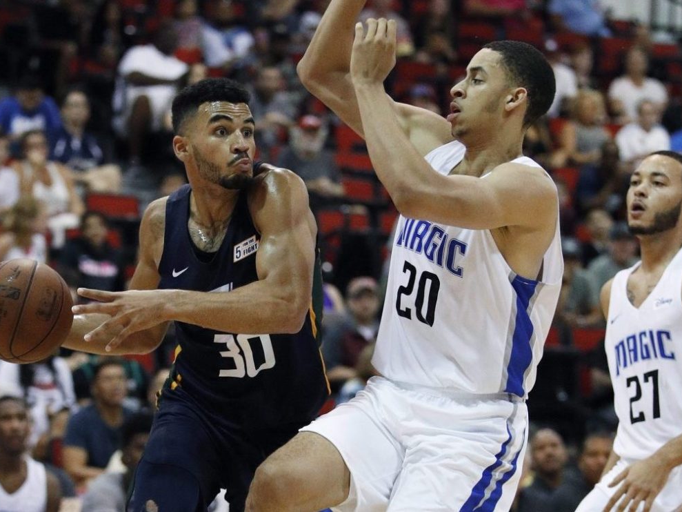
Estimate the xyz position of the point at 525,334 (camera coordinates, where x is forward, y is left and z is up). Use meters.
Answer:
(4.18, -0.63, -0.27)

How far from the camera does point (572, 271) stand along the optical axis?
37.4 feet

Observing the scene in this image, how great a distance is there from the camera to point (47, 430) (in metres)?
8.39

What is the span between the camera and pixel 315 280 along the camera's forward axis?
4.79m

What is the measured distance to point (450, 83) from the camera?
48.1ft

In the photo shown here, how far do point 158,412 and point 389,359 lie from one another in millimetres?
1021

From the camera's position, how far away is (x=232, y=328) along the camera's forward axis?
13.7ft

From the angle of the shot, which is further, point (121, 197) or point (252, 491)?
point (121, 197)

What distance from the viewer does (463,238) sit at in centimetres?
416

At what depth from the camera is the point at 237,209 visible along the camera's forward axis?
463cm

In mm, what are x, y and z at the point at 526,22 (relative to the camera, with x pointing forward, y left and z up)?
(16574, -2522, 3175)

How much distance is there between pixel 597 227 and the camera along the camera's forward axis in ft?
40.6

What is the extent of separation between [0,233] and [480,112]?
6260 millimetres

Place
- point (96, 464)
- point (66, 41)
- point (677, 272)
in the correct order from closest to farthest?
point (677, 272) → point (96, 464) → point (66, 41)

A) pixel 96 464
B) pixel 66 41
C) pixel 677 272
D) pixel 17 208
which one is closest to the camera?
pixel 677 272

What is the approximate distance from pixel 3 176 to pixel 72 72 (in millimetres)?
2830

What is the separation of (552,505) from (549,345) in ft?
10.4

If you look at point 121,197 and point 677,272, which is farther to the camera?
point 121,197

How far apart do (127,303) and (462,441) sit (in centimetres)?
119

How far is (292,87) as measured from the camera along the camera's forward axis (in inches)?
527

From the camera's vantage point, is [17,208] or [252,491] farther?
[17,208]

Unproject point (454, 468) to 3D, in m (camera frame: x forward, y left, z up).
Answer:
(3.96, -0.37, -0.69)

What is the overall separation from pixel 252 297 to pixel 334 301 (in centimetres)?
604
